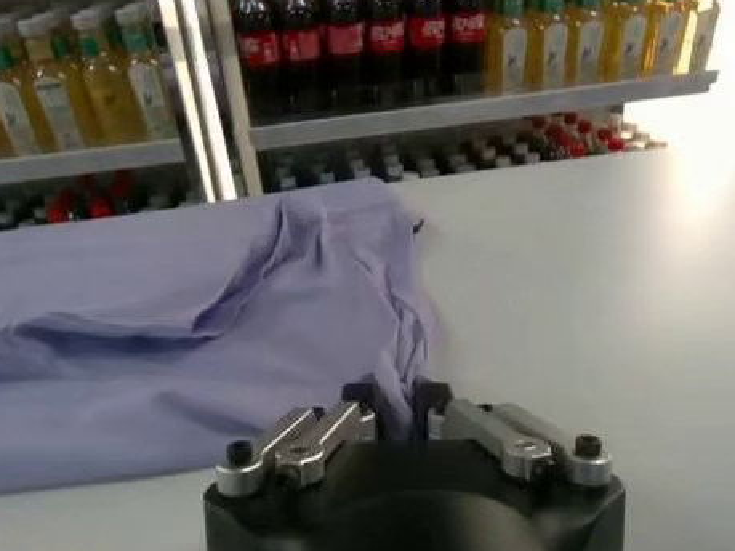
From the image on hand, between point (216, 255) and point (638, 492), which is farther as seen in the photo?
point (216, 255)

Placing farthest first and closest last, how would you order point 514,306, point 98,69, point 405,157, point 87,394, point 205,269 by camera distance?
point 405,157, point 98,69, point 205,269, point 514,306, point 87,394

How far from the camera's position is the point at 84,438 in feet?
0.735

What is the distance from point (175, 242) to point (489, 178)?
0.827ft

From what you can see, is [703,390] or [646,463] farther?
[703,390]

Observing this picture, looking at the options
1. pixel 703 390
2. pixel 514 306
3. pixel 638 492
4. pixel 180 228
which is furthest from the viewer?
pixel 180 228

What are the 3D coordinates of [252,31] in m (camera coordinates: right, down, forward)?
(-0.184, -0.390, 0.856)

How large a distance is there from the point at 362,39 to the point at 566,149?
46.0 cm

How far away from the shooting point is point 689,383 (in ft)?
0.744

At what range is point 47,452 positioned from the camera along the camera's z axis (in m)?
0.219

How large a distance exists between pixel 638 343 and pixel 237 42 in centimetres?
81.6

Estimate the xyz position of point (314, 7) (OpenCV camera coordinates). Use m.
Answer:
(-0.086, -0.439, 0.873)

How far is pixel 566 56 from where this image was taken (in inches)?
37.45

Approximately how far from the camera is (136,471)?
0.214 meters

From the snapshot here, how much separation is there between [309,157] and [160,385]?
3.217 feet

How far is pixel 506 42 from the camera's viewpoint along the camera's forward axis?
3.003ft

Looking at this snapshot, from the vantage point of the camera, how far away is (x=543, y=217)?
374 mm

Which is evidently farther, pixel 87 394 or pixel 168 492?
pixel 87 394

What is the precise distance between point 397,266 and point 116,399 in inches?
6.55

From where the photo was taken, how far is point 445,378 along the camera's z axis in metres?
0.244

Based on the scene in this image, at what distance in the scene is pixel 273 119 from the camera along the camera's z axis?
0.924 meters

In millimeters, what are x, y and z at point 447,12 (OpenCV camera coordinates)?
(136, -445, 895)

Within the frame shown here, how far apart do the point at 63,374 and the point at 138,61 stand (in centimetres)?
73.7
